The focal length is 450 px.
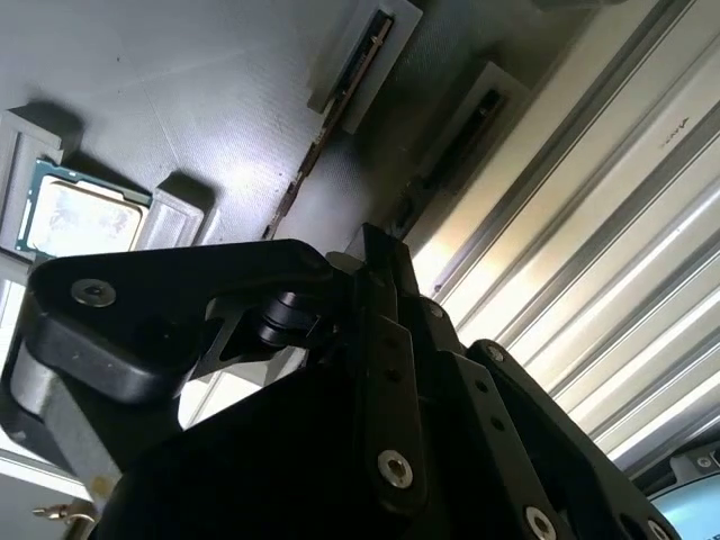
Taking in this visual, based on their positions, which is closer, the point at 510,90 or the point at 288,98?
the point at 510,90

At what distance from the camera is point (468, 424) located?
0.078 m

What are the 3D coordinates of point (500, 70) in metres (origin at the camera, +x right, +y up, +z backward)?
(0.037, 0.052, -0.115)

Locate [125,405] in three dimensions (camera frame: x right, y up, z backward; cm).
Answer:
(-3.6, -2.1, -6.8)

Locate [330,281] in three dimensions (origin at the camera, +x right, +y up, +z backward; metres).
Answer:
(-0.007, -0.003, -0.112)

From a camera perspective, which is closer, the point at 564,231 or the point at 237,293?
the point at 237,293

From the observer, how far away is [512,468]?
7.0cm

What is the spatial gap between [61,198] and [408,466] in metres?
0.142

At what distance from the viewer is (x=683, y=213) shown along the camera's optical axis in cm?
16.6

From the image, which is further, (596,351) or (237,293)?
(596,351)

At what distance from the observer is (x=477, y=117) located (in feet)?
0.410

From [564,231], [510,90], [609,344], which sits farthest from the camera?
[609,344]

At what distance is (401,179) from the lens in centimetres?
15.4

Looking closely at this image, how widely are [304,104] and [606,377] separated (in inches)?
7.12

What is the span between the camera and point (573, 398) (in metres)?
0.213

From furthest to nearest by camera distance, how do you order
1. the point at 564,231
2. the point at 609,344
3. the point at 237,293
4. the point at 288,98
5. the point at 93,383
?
1. the point at 609,344
2. the point at 564,231
3. the point at 288,98
4. the point at 237,293
5. the point at 93,383

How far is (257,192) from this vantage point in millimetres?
154

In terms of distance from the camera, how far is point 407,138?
14.7 centimetres

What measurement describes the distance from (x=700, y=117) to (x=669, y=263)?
57 mm

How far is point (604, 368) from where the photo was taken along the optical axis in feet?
0.668

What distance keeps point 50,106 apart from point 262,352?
0.109 meters

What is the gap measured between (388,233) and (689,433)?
0.195 metres

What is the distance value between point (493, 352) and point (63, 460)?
0.093 metres
